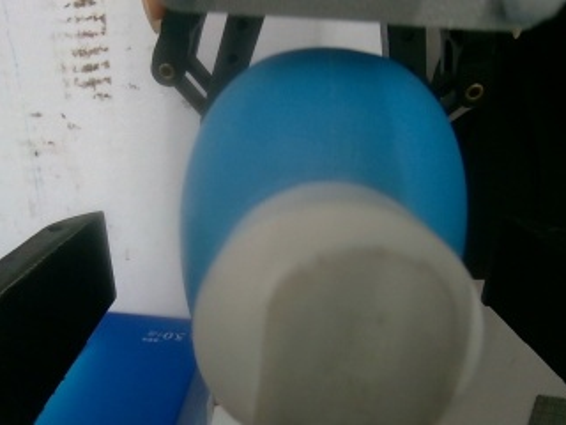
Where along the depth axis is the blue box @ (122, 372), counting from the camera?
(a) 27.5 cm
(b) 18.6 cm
a
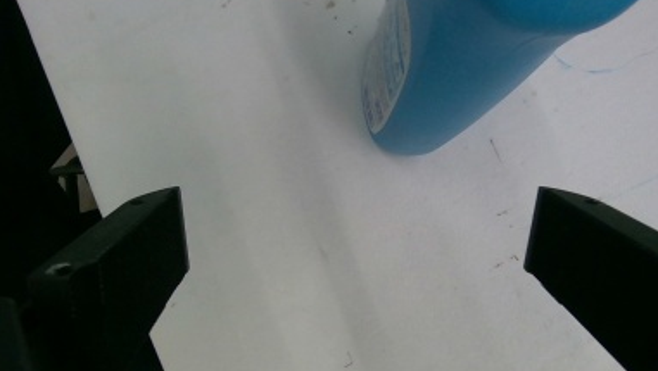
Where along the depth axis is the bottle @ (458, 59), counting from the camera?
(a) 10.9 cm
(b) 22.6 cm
a
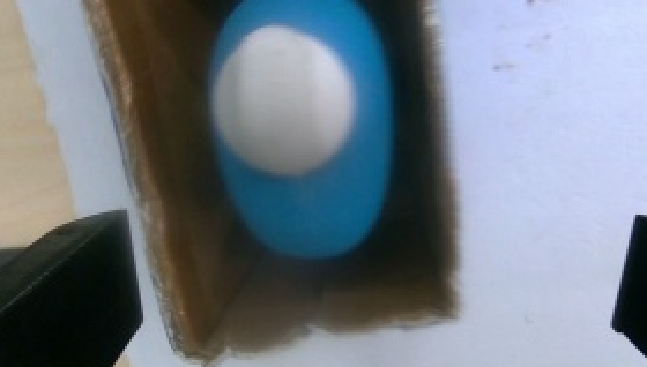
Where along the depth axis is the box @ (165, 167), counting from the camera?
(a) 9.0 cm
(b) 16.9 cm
b
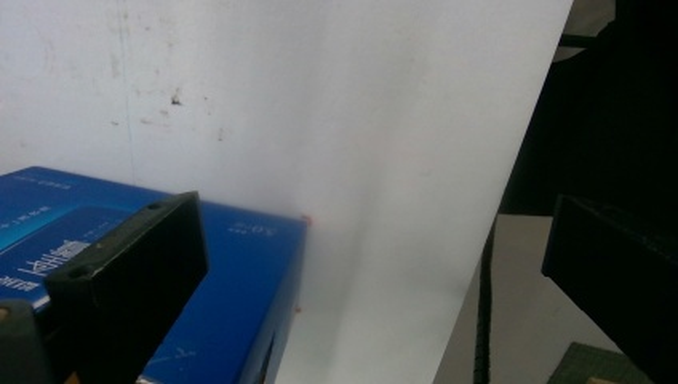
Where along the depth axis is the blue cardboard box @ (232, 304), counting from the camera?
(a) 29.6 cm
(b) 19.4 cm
b
